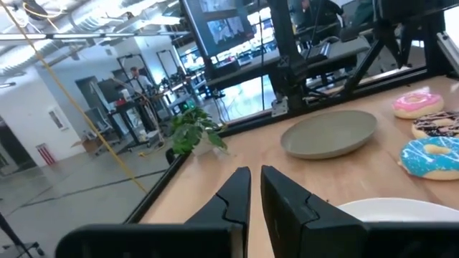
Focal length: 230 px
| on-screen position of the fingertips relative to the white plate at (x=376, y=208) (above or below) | Above |
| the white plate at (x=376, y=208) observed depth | 27.9 cm |
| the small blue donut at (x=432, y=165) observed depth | 29.5 cm |
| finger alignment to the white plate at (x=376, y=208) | Right by 16.6 cm, down by 12.8 cm |
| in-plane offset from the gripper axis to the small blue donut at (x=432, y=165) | Right by 24.8 cm, down by 8.7 cm |
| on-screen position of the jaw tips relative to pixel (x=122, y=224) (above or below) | Above |
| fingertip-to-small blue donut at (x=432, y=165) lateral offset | Right by 24.8 cm |
